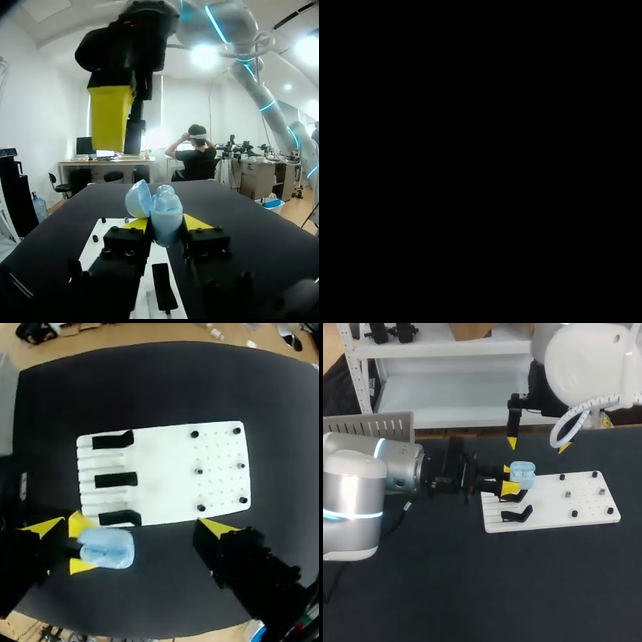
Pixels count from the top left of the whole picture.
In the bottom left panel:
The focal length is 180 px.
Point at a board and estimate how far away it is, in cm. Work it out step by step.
Position in the image: (163, 451)
Endpoints: (159, 426), (168, 523)
Size in the image = √((168 - 159)² + (523 - 426)²) = 97 px
True size ≈ 16.0 cm
Depth = focal length × true size / size in the image = 180 × 16.0 / 97 = 29.7 cm
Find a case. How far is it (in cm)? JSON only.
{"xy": [106, 550], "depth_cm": 13.8}
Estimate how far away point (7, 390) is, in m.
0.294
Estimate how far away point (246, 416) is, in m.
0.283
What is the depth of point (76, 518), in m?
0.159
